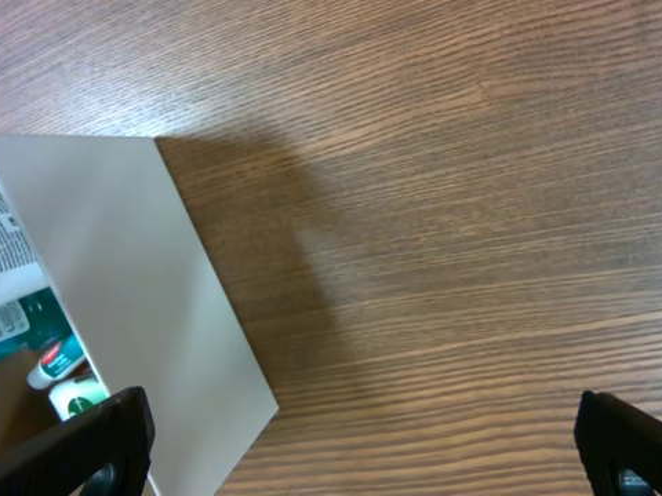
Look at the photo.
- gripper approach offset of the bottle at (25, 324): 5.7 in.
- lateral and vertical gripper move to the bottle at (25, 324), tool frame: 8.1 in left; 3.1 in down.
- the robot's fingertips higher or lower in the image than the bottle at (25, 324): Lower.
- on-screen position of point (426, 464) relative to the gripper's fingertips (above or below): Below.
